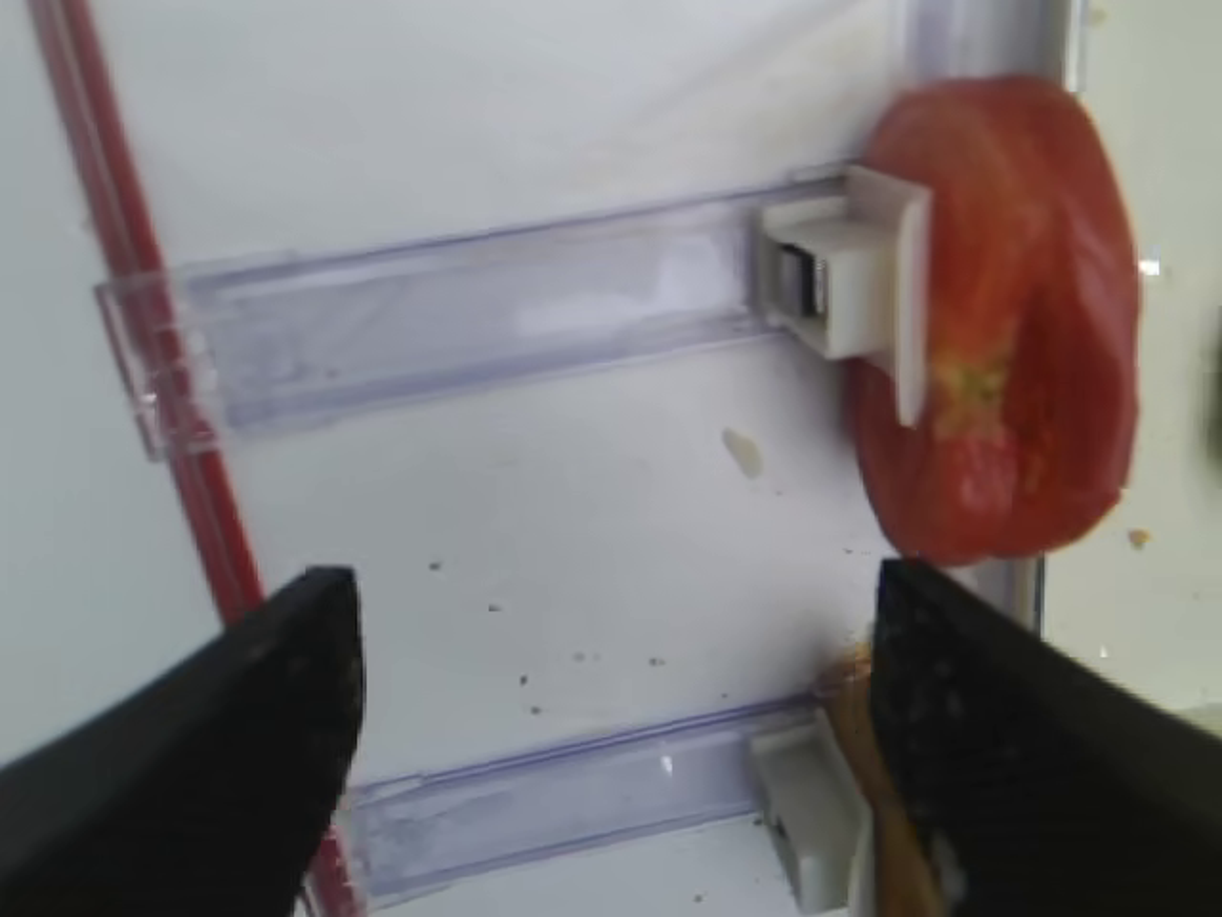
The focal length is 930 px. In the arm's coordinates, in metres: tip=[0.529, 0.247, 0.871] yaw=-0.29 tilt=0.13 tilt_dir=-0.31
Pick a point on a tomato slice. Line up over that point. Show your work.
Tomato slice: at (1012, 467)
Where the gripper would land: (554, 379)
Offset right in the picture ≈ 0.078 m
Offset up in the picture ≈ -0.002 m
Picture right, in the arm's axes = (cos(yaw), sin(yaw)) = (cos(-0.29), sin(-0.29)) = (0.958, -0.286)
Picture up, in the arm's axes = (-sin(yaw), cos(yaw)) = (0.286, 0.958)
Move = offset right · picture right + offset up · picture up = 0.078 · (0.958, -0.286) + (-0.002) · (0.286, 0.958) = (0.074, -0.024) m
New position = tip + move = (0.529, 0.247) + (0.074, -0.024) = (0.603, 0.223) m
Length of the move = √(0.074² + (-0.024)²) = 0.078 m
Lined up to begin with (within 0.02 m)? 0.078 ≥ 0.02, so no
